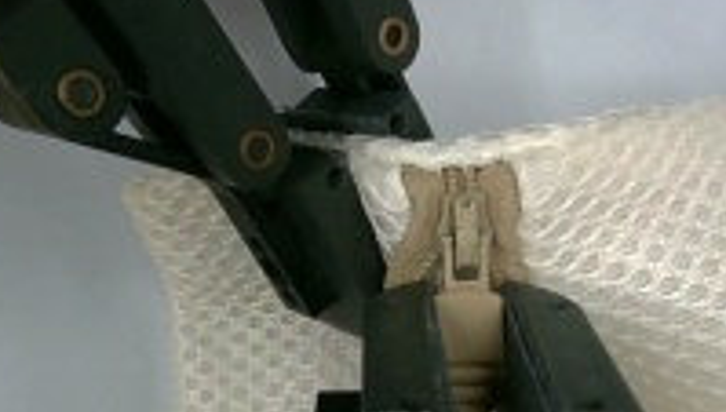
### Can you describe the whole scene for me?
Black gripper fingers are holding a beige zipper pull near the edge of a white mesh fabric item. Another black jointed mechanism with brass-coloured pivots reaches in from the upper left and holds the mesh. The background is a plain bluish-grey surface.

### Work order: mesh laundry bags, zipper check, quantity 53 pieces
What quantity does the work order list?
53 pieces

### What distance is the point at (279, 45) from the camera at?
Roughly 179 millimetres.

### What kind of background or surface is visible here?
A plain, bluish-grey surface is visible.

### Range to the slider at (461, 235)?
Roughly 118 millimetres from the viewpoint.

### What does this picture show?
It shows black robotic grippers handling a white mesh item with a beige zipper.

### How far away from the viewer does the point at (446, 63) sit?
Approximately 178 millimetres.

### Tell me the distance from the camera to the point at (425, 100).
The point at (425, 100) sits about 175 millimetres away.

